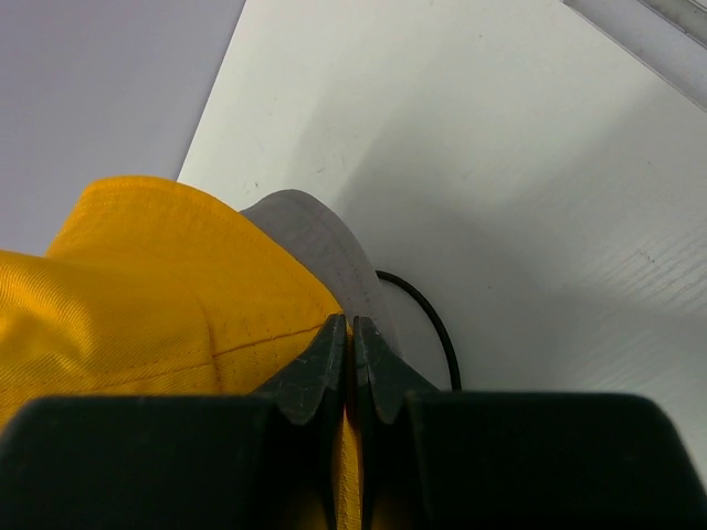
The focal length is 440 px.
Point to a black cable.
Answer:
(436, 319)

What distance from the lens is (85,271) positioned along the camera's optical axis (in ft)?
0.485

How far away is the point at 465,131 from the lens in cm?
24.3

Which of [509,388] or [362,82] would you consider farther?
[362,82]

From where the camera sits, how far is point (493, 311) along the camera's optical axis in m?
0.228

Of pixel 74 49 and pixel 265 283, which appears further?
pixel 74 49

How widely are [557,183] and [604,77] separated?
4.9cm

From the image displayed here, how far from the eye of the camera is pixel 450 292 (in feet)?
0.818

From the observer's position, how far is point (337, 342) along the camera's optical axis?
11.5cm

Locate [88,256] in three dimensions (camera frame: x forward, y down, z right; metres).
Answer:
(0.165, -0.003, -0.101)

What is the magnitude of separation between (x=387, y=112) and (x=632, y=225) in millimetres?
168

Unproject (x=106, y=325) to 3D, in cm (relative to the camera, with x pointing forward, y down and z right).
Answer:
(13.2, 1.9, -7.5)

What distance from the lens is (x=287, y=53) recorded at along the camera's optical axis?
38.6 cm

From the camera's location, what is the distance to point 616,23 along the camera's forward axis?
0.619 ft

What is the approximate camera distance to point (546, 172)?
20.8cm

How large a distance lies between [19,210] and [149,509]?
0.668 m

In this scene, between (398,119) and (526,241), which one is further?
(398,119)

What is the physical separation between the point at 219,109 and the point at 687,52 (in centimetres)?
43.9
